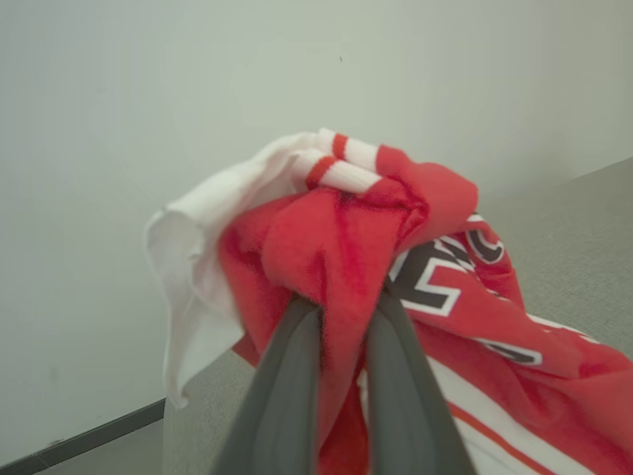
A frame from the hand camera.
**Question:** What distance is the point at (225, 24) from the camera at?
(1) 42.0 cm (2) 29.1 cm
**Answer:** (1)

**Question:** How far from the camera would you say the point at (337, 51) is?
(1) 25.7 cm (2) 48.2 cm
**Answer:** (2)

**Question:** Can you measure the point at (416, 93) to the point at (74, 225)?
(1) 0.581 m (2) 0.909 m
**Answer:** (1)

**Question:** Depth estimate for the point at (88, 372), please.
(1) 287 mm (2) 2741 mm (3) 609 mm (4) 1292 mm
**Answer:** (3)

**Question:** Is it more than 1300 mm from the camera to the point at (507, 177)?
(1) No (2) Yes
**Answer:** (1)

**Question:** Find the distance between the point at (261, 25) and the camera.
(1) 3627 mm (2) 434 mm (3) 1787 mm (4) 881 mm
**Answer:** (2)

